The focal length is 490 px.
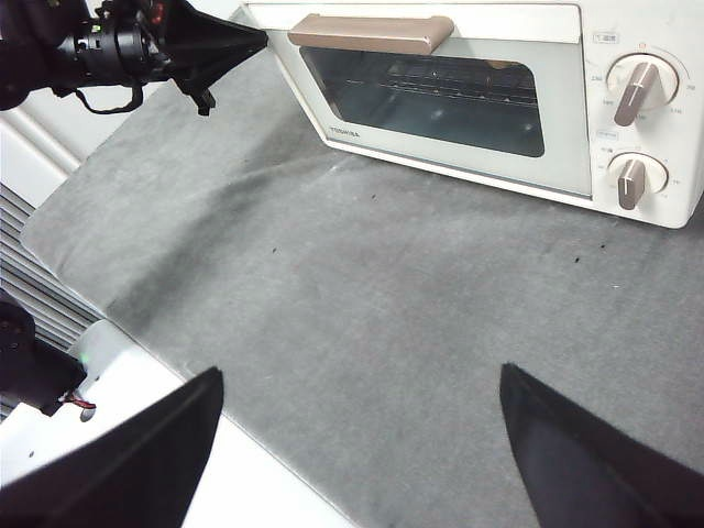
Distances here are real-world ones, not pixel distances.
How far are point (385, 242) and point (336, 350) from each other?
11.6cm

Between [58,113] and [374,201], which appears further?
[58,113]

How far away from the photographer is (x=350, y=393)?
404 mm

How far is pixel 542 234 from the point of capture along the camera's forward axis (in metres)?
0.42

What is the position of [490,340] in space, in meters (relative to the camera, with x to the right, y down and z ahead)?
(0.100, 0.061, 0.385)

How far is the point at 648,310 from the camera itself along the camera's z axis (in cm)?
35.3

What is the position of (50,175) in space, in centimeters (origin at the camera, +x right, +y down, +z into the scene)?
(-89.2, -25.0, 143.0)

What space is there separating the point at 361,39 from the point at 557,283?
0.766 ft

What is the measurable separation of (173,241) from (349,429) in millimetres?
348

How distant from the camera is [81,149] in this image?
4.793 ft

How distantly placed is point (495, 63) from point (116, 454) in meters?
0.32

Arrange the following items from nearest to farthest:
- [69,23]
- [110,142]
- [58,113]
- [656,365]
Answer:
[656,365] → [69,23] → [110,142] → [58,113]

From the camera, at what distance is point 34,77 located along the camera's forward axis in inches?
16.73

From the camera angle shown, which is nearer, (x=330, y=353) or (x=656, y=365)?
(x=656, y=365)

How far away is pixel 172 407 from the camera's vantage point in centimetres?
9.9

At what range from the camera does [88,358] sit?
1.786 feet

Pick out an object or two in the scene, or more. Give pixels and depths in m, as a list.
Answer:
- oven (462, 154): 0.433 m

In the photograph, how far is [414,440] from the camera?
364mm
